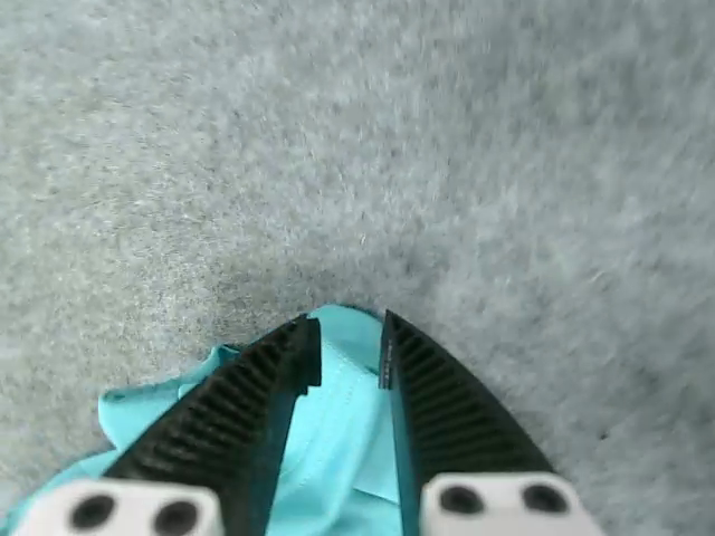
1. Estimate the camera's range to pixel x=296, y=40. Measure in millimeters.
Pixel x=296, y=40 sits about 174 millimeters away.
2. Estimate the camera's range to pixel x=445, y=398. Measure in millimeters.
Pixel x=445, y=398 sits about 102 millimeters away.
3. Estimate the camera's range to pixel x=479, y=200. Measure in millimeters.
Pixel x=479, y=200 sits about 179 millimeters away.
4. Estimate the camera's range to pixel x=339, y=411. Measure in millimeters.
Pixel x=339, y=411 sits about 184 millimeters away.
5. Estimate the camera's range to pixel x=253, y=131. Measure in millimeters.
Pixel x=253, y=131 sits about 187 millimeters away.
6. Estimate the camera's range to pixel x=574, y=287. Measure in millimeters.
Pixel x=574, y=287 sits about 182 millimeters away.
